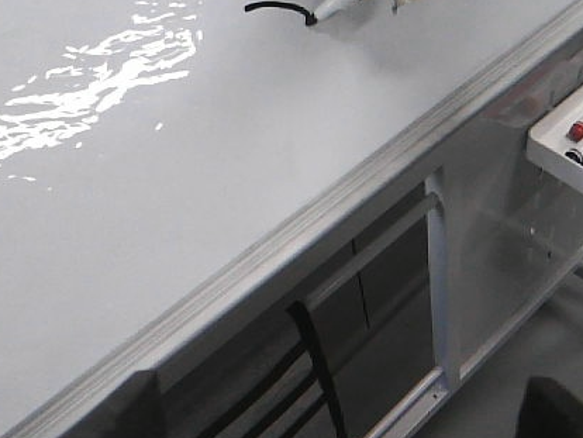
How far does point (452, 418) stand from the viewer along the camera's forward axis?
1140 millimetres

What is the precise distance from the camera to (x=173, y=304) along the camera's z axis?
33.6 centimetres

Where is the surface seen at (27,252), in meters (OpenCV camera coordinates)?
(-0.112, 0.014, 0.307)

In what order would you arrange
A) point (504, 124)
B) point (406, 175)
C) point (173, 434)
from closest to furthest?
1. point (406, 175)
2. point (173, 434)
3. point (504, 124)

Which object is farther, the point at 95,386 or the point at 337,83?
the point at 337,83

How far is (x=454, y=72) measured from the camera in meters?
0.403

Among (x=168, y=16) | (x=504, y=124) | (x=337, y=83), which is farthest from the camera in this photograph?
(x=504, y=124)

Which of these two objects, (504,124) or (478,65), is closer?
(478,65)

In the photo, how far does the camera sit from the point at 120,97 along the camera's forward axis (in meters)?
0.322

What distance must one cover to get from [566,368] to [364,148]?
0.945 meters

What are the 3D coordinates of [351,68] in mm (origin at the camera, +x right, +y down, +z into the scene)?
(32, -81, 371)

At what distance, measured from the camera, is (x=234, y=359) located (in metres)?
0.436

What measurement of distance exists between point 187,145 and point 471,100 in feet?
0.571

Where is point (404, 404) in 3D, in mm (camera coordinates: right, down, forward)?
(115, 188, 695)

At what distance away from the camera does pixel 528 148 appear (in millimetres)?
567

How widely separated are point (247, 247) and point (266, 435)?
0.201 m

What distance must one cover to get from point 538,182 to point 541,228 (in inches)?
3.31

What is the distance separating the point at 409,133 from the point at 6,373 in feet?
0.770

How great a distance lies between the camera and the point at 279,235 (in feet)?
1.172

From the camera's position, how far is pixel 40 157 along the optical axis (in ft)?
1.011

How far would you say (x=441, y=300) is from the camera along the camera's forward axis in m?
0.612

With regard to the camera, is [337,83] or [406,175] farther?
[406,175]

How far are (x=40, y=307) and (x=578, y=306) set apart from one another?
3.704ft
